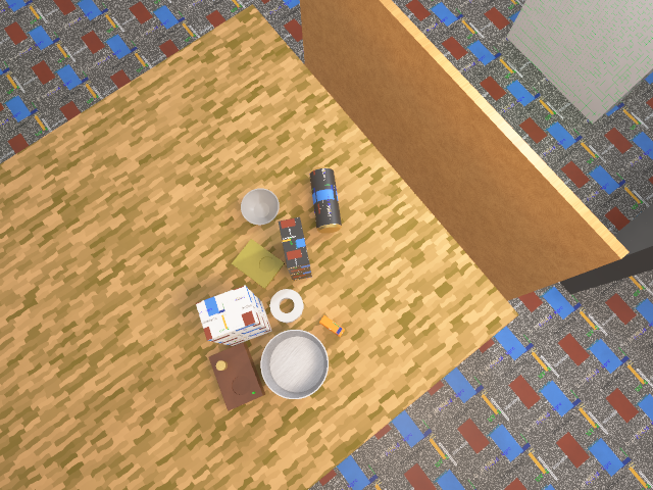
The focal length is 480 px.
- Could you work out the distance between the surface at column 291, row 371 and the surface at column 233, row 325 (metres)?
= 0.234
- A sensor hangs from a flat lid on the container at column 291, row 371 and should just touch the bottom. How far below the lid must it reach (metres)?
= 0.074
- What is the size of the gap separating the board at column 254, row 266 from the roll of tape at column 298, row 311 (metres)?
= 0.026
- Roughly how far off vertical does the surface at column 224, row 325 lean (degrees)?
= 90
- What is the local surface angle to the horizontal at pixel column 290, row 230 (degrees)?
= 0
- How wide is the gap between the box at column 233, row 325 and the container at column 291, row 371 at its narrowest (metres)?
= 0.021
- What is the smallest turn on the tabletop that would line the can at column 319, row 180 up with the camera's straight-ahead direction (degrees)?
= 6
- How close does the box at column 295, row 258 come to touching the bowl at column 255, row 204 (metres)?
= 0.043
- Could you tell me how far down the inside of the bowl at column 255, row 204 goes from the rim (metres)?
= 0.025
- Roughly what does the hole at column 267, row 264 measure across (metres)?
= 0.034
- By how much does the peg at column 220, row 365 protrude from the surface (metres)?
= 0.019
